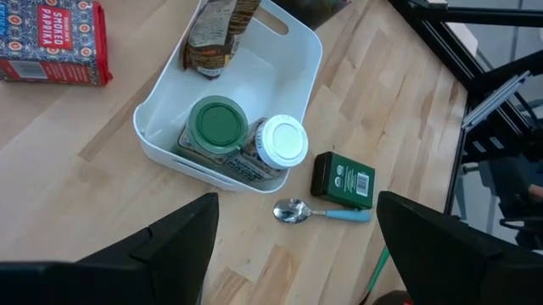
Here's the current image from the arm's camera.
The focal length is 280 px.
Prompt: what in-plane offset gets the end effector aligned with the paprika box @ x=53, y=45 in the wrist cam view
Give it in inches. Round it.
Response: left by 7, up by 3

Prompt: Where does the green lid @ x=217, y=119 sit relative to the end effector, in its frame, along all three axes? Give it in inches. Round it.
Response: left by 2, up by 0, forward by 4

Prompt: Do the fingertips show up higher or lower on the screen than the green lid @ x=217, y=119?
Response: Lower.

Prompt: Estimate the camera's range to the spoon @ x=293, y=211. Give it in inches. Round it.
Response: 13

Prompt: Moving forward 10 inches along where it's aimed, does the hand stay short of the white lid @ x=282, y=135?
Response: No.

